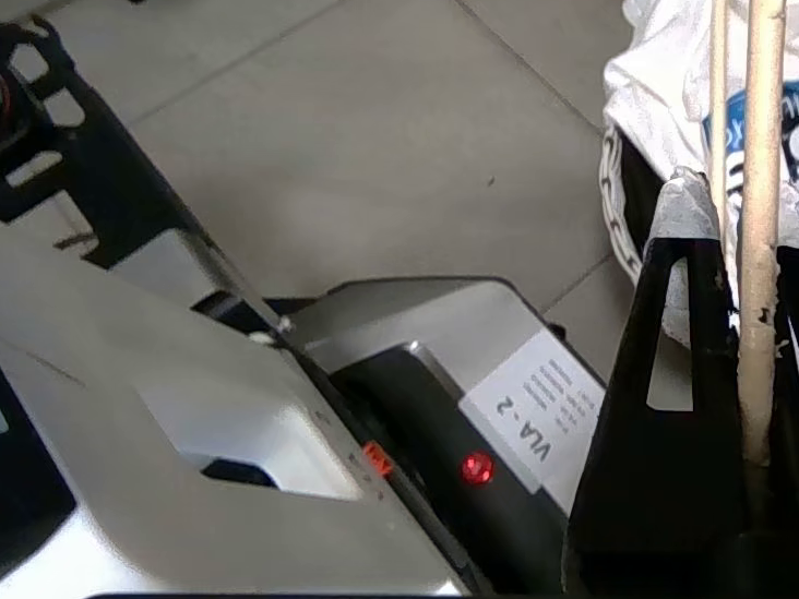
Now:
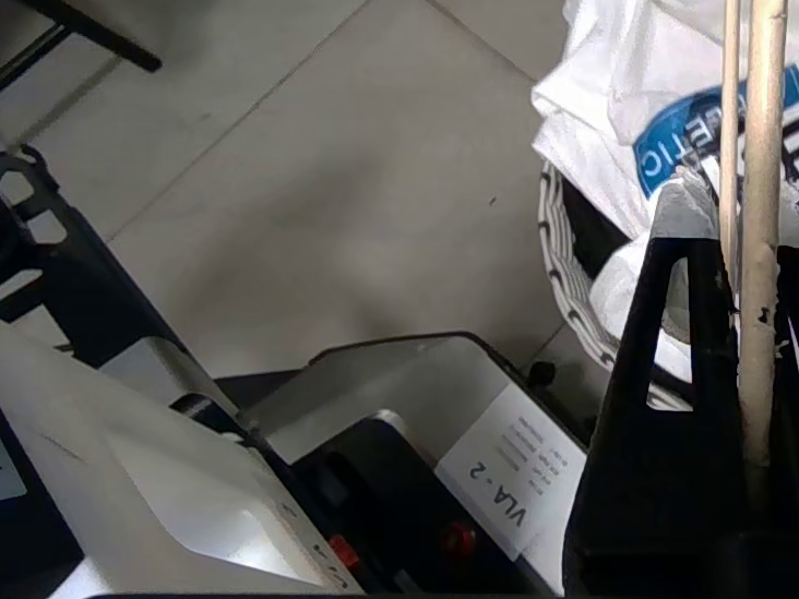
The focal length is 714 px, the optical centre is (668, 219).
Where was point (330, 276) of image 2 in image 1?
[310, 231]
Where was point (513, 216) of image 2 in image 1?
[509, 199]
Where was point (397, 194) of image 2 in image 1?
[392, 162]
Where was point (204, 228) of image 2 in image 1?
[174, 167]
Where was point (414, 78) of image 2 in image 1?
[421, 56]
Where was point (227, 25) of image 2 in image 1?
out of view
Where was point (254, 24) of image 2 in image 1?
out of view
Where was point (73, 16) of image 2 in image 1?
out of view
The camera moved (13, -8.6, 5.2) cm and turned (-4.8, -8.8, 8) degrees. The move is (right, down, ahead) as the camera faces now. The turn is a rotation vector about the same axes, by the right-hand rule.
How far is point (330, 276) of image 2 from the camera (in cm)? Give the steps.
In image 1: (310, 231)
Lens distortion: small
Without the rotation = (310, 231) rotated by (4.8, 8.8, -8) degrees = (439, 212)
Parallax in x = 439 - 330 = 109 px
Pixels from centre = 439 - 668 = -229 px
Depth = (focal length × move right - pixels from centre × move ahead) / parallax = (714 × 13 - (-229) × 5.2) / 109 = (9282 - (-1190.8)) / 109 = 10472.8 / 109 = 96.1 cm
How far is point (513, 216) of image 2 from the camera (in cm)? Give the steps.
In image 1: (509, 199)
Lens distortion: small
Without the rotation = (509, 199) rotated by (4.8, 8.8, -8) degrees = (615, 154)
Parallax in x = 615 - 513 = 102 px
Pixels from centre = 615 - 668 = -53 px
Depth = (focal length × move right - pixels from centre × move ahead) / parallax = (714 × 13 - (-53) × 5.2) / 102 = (9282 - (-275.6)) / 102 = 9557.6 / 102 = 93.7 cm
